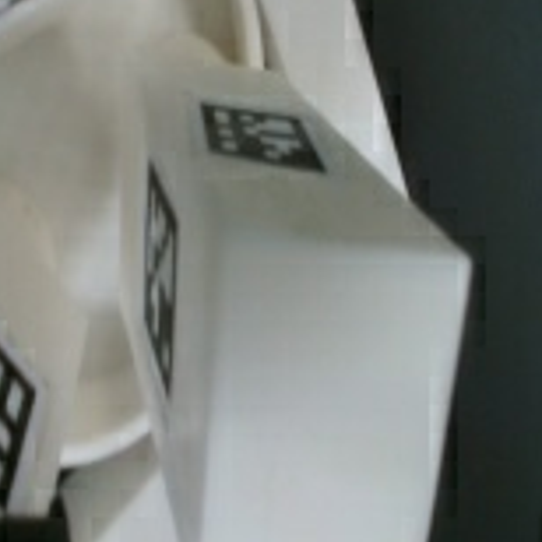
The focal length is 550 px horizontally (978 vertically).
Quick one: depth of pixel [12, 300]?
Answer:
12.1 centimeters
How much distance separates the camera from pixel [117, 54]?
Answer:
15.0 centimeters
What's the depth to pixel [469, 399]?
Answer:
22.3 centimeters
